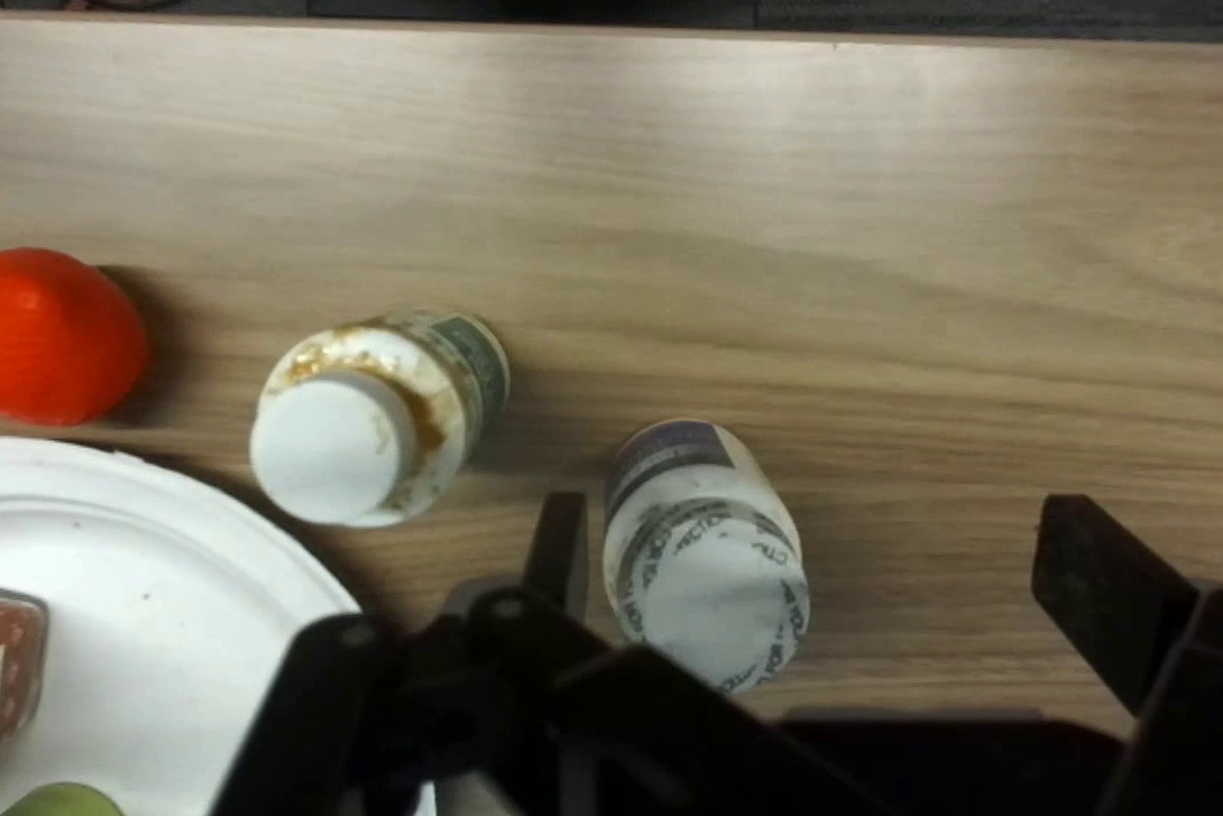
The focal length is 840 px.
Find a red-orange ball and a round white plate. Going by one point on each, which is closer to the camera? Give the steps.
Red-orange ball: at (40, 334), depth ≈ 19.5 cm
Round white plate: at (178, 587), depth ≈ 25.1 cm
Compare the depths: 19.5 < 25.1
Closer to the camera: red-orange ball
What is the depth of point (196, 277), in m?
0.236
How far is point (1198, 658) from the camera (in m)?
0.096
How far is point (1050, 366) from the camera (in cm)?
25.1
